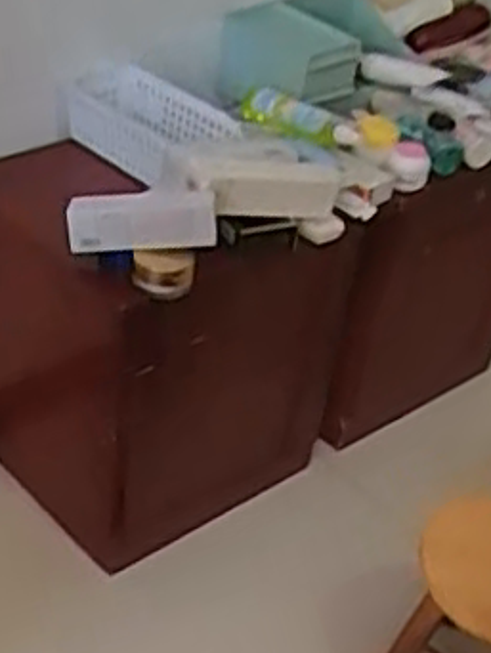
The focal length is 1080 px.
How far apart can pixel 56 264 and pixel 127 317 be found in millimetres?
114

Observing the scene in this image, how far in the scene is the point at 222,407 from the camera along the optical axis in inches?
53.98

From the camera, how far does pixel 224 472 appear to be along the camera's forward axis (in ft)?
4.818

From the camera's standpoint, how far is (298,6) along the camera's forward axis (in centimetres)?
154.2

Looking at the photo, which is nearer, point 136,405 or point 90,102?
point 136,405

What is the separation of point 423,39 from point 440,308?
381mm

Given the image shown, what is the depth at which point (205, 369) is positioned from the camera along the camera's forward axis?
131.4cm

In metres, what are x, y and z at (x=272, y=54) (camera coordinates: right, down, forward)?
(0.035, -0.372, 1.542)

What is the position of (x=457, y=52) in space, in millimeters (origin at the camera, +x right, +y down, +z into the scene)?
(303, -390, 1623)

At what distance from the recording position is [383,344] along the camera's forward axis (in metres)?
1.586

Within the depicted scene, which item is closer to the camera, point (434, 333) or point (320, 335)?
point (320, 335)

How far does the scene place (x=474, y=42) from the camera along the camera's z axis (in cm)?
165.4

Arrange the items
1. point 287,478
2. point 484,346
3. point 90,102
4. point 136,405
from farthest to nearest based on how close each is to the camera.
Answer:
point 484,346, point 287,478, point 90,102, point 136,405

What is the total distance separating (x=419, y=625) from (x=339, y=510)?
0.322 m

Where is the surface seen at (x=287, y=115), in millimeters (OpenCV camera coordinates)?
(51, -261, 1389)

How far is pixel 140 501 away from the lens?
1.413 metres

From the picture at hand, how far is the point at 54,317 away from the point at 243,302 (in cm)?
25.7

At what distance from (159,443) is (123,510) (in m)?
0.116

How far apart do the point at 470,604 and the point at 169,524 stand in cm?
45.7

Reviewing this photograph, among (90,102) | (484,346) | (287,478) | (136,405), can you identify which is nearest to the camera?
(136,405)

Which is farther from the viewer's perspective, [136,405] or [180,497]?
[180,497]

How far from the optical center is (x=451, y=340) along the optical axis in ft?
5.556

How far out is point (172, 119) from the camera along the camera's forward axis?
55.10 inches
